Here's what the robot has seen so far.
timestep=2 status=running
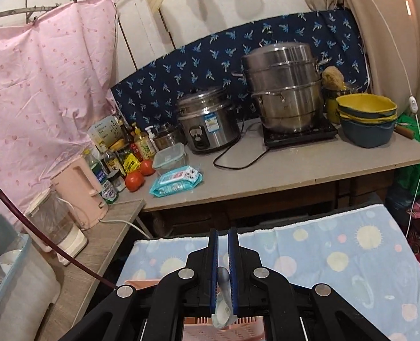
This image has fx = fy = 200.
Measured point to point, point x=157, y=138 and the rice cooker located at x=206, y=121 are 0.381 metres apart.
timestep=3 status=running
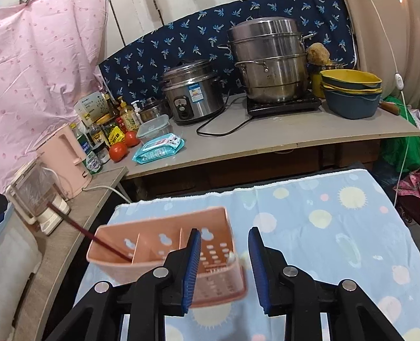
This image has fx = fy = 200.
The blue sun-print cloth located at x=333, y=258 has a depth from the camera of 0.246 metres.
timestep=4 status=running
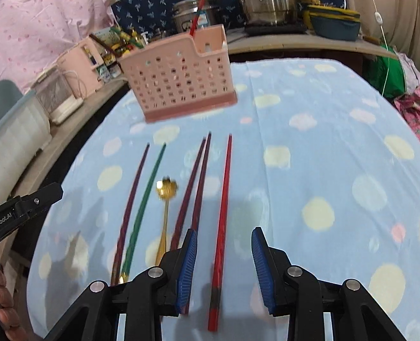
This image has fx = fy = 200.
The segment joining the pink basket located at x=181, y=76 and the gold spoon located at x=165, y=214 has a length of 0.227 metres.
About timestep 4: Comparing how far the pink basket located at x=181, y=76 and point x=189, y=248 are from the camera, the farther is the pink basket located at x=181, y=76.
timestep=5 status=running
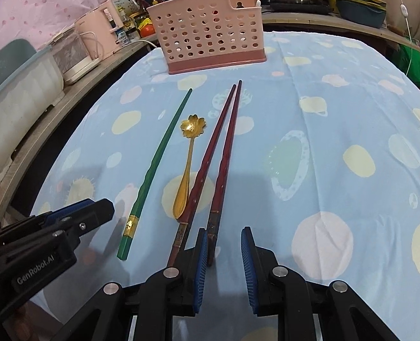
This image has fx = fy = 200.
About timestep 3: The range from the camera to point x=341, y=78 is 0.586 metres.
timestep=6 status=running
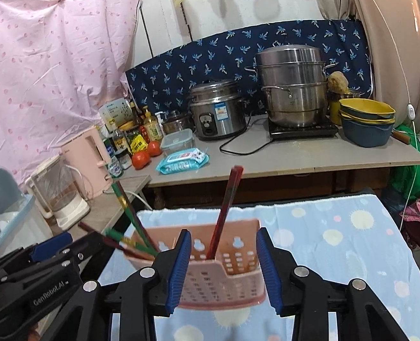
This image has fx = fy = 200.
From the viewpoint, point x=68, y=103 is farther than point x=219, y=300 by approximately 0.474 metres.
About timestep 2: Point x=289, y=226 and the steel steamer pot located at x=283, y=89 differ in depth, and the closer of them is point x=289, y=226.
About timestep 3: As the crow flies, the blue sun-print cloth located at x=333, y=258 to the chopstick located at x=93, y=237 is 0.361 metres.
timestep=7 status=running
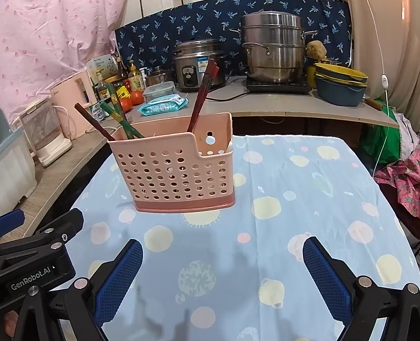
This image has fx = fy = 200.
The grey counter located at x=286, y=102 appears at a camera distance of 0.677 metres.
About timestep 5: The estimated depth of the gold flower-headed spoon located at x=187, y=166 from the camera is 0.187 metres.
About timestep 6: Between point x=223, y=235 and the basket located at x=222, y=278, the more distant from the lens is point x=223, y=235.
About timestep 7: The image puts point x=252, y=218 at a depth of 0.304 metres.
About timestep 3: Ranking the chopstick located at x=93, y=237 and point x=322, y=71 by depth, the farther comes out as point x=322, y=71.
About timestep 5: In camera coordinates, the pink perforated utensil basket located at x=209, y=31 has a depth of 0.272 metres.
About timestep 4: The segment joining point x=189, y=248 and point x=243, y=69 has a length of 0.492 metres.
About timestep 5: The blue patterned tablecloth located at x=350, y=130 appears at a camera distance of 0.163 metres.
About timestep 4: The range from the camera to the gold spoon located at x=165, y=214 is 0.219 metres.
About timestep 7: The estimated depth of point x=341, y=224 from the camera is 0.260 metres.
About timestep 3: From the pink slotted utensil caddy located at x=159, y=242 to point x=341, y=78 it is 0.812 metres.
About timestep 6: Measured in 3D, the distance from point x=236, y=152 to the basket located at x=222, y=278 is 0.573 metres.
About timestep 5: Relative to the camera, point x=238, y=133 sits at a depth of 0.196 metres.
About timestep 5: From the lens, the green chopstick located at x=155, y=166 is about 0.198 metres away.
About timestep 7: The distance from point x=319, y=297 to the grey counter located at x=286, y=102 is 0.665 metres.
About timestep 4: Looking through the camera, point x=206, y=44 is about 0.319 metres away.
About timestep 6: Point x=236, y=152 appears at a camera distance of 0.750 metres.
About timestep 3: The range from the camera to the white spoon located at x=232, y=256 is 0.204 metres.
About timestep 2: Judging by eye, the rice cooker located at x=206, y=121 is 0.791 metres from the camera.
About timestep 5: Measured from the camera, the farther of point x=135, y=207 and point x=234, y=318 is point x=135, y=207.
